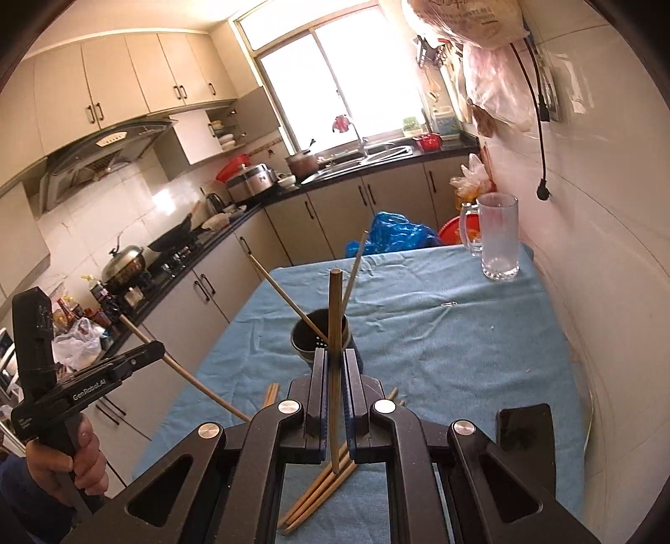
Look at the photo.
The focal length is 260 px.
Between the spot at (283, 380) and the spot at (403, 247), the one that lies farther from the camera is the spot at (403, 247).
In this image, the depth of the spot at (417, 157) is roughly 121.0 centimetres.
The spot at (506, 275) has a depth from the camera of 40.9 centimetres.
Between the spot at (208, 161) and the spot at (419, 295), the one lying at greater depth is the spot at (208, 161).
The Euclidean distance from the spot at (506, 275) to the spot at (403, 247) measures 38.6 centimetres.
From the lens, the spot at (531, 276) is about 38.4 centimetres away.
